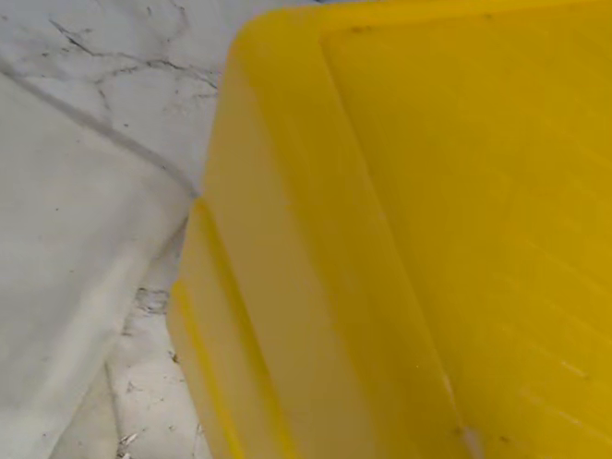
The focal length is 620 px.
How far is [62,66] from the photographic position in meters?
0.356

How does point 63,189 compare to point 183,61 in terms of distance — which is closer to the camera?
point 63,189

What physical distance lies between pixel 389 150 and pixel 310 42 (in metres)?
0.022

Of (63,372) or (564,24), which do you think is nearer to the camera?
(564,24)

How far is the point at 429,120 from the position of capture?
0.389 ft

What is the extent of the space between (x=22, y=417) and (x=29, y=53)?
17.5 cm

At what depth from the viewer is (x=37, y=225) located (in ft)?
1.038

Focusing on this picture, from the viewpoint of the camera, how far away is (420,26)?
0.125m

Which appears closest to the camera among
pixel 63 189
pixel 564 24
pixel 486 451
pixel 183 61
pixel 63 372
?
pixel 486 451

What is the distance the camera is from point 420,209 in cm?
11.1

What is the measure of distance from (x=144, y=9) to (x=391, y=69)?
294mm

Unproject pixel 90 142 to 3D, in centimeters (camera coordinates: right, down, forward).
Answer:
(-10.2, -3.7, 33.8)

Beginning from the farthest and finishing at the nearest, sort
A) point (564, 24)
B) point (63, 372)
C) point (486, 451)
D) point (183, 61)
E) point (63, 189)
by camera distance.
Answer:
point (183, 61) → point (63, 189) → point (63, 372) → point (564, 24) → point (486, 451)

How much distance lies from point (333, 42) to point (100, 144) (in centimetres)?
24.5

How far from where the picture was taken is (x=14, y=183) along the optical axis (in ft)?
1.057

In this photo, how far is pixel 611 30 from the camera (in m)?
0.139

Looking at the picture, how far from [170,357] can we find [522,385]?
0.236 metres

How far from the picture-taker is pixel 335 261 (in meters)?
0.102

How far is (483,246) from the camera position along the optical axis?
112mm

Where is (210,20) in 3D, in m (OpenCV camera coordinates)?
(-0.050, -0.109, 0.392)

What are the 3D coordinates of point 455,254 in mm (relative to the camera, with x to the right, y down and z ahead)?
(28, 5, 110)

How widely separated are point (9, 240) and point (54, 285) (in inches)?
1.10

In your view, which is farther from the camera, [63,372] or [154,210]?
[154,210]
